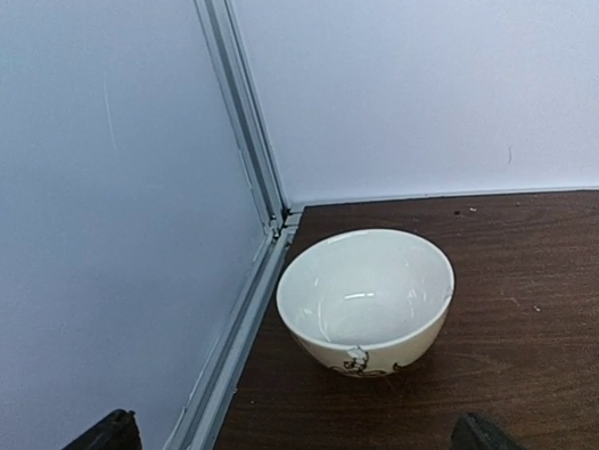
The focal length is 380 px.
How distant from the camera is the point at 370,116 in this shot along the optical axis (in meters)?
0.434

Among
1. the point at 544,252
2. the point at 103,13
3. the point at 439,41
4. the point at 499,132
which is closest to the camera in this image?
the point at 103,13

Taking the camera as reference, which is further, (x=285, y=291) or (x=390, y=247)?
(x=390, y=247)

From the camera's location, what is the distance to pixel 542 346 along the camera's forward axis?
0.765 ft

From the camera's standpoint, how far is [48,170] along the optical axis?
0.196 meters

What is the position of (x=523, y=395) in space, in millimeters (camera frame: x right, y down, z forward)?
(149, 111, 207)

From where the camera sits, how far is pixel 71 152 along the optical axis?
0.701 ft

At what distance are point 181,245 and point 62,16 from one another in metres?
0.212

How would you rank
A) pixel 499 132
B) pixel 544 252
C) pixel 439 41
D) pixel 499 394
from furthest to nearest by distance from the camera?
pixel 499 132 → pixel 439 41 → pixel 544 252 → pixel 499 394

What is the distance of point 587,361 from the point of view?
20.9 cm

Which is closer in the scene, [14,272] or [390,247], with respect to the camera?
[14,272]

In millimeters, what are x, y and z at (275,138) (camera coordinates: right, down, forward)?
(-31, -109, 476)

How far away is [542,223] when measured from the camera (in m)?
0.350

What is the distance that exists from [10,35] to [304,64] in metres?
0.317

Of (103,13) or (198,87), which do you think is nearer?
(103,13)

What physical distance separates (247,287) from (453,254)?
219 mm

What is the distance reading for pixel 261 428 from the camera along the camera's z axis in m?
0.235

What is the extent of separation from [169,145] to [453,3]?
0.325m

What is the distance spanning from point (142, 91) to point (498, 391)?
350 millimetres

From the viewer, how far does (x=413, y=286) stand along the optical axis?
27.1cm

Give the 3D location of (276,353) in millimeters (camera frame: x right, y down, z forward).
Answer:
(-18, 102, 291)

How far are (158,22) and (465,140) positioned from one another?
0.356 m

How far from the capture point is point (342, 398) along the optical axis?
24.4cm
